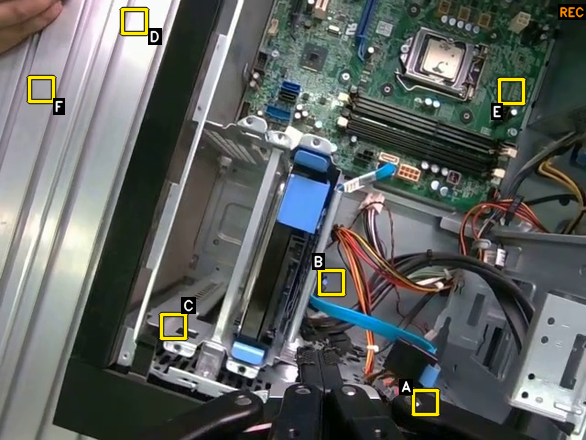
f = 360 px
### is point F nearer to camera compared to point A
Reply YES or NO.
NO

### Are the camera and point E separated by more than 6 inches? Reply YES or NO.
YES

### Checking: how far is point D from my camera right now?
13.7 inches

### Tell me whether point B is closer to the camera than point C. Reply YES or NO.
NO

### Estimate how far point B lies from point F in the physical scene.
13.3 inches

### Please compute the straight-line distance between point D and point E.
14.2 inches

